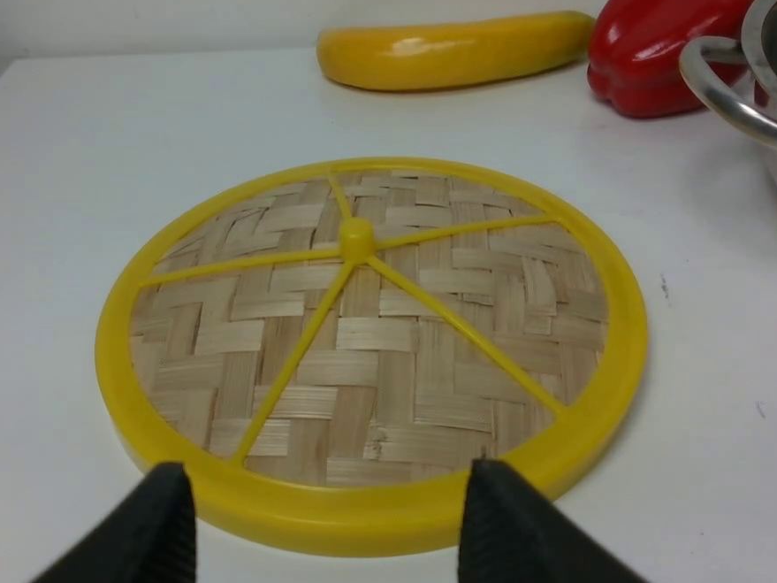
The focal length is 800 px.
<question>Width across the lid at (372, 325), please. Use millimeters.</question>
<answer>Approximately 202 millimeters.</answer>
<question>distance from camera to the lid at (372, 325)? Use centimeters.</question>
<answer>Roughly 29.6 centimeters from the viewpoint.</answer>
